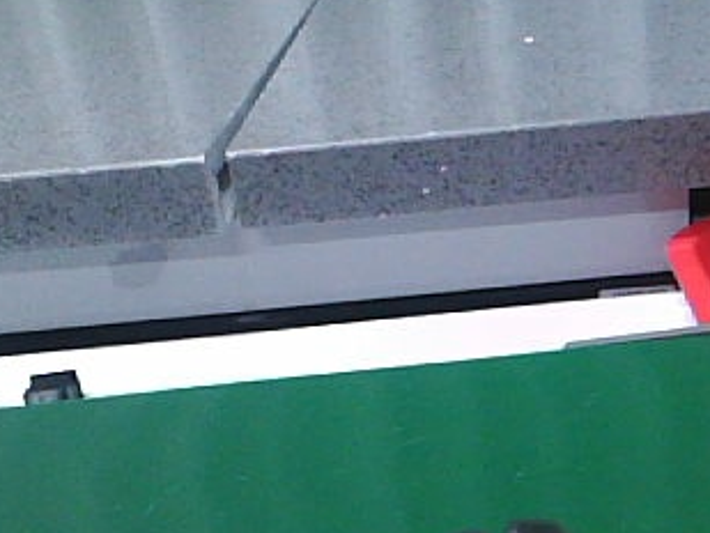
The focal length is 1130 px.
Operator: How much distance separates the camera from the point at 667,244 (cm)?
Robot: Somewhere near 54.8 centimeters.
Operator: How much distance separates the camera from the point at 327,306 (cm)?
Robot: Somewhere near 58.3 centimeters.
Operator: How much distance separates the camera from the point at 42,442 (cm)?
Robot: Somewhere near 37.5 centimeters.
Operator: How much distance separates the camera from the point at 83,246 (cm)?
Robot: Somewhere near 55.4 centimeters.
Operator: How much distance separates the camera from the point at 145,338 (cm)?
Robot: Somewhere near 59.5 centimeters.
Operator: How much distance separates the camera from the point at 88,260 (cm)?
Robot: Somewhere near 57.8 centimeters.
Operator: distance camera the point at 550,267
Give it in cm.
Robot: Approximately 56.2 centimeters.
